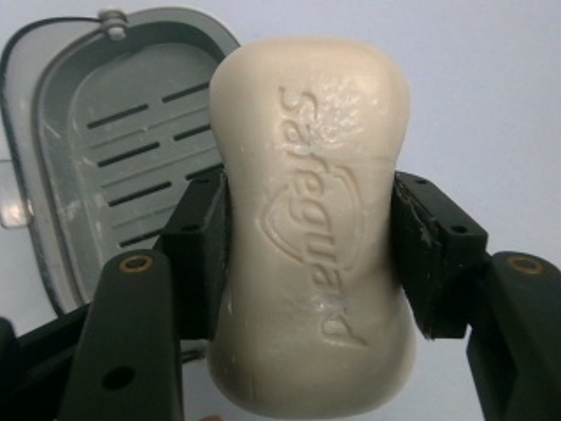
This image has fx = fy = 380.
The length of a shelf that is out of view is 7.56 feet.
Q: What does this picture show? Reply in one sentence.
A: A black gripper holds a cream-coloured bar of Safeguard soap above a white surface, with an open grey soap box beside it.
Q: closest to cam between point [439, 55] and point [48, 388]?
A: Point [48, 388]
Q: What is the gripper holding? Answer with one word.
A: Soap
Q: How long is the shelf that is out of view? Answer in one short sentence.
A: The shelf is 7.56 feet long.
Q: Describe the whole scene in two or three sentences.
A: A bar of cream soap with the word Safeguard pressed into it is held between two black gripper fingers. Behind it on the left is an open grey soap box with slots in its base and a clear lid. The surface underneath is plain and whitish.
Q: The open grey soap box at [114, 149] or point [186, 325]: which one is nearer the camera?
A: Point [186, 325]
